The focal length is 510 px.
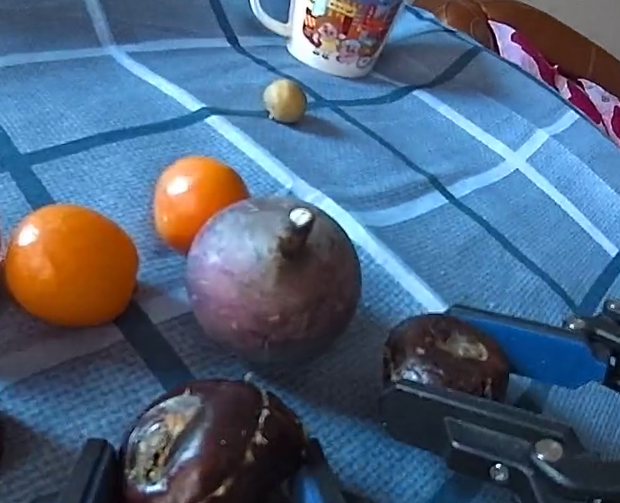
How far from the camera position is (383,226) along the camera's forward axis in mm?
234

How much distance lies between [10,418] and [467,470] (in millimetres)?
119

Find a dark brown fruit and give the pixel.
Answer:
(206, 462)

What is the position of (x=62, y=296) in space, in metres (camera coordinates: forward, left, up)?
(0.127, 0.067, -0.011)

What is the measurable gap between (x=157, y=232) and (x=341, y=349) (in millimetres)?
79

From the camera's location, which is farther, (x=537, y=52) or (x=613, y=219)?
(x=537, y=52)

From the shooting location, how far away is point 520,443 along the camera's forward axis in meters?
0.109

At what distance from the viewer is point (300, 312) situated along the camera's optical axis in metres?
0.133

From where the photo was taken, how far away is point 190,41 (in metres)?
0.347

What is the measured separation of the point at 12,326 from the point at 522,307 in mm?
219

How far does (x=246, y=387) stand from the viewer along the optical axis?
0.109 m

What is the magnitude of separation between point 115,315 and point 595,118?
276.9 centimetres

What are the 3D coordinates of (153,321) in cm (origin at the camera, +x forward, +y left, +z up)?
(15.3, 4.9, -2.2)

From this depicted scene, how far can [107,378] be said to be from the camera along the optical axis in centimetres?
13.2

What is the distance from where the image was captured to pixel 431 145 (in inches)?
13.58

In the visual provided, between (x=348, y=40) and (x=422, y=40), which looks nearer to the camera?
(x=348, y=40)

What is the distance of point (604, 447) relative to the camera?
180 millimetres

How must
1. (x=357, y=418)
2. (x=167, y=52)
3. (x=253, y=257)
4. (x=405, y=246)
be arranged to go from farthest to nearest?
(x=167, y=52)
(x=405, y=246)
(x=357, y=418)
(x=253, y=257)

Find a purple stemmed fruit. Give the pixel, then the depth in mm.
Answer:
(274, 286), 130 mm
